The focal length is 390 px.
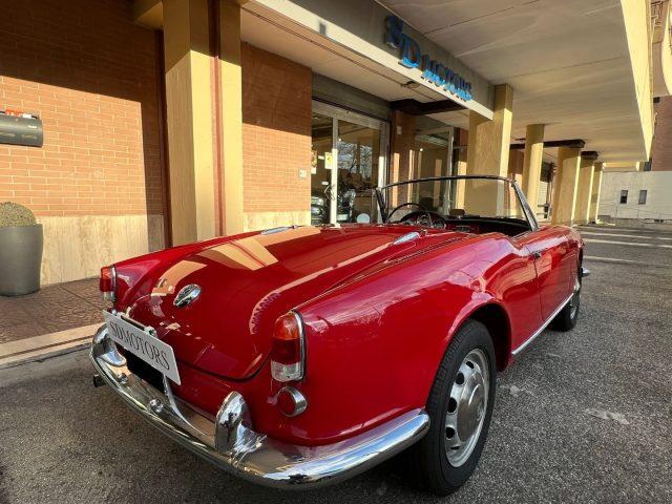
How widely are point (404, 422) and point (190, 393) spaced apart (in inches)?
30.8

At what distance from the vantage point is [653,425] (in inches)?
83.5

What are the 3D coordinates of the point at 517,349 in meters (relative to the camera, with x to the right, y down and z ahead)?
(0.97, 0.52, 2.12)

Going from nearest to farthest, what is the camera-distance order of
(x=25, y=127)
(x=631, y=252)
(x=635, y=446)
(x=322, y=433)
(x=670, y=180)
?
(x=322, y=433), (x=635, y=446), (x=25, y=127), (x=631, y=252), (x=670, y=180)

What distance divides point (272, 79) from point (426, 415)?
653cm

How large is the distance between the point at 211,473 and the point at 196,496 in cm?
15

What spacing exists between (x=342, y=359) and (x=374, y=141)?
29.7ft

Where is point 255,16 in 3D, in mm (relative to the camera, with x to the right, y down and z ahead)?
(-1065, -3125, 5230)

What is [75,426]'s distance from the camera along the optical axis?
209 cm

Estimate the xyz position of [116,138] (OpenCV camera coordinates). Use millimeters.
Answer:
(-2912, -1508, 5223)

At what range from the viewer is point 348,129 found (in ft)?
28.9

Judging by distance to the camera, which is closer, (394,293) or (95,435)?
(394,293)

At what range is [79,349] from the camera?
3.01m

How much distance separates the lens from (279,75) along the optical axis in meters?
6.80

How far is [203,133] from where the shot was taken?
4242 millimetres

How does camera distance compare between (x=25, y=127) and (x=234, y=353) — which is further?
(x=25, y=127)

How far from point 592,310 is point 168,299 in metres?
4.45

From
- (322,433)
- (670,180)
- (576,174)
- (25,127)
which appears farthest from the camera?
(670,180)

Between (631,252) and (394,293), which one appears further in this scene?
(631,252)

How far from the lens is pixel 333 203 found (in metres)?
8.71

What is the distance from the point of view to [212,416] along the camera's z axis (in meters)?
1.39

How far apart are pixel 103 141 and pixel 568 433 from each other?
5.74 m

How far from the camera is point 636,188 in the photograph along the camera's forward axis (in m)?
35.2
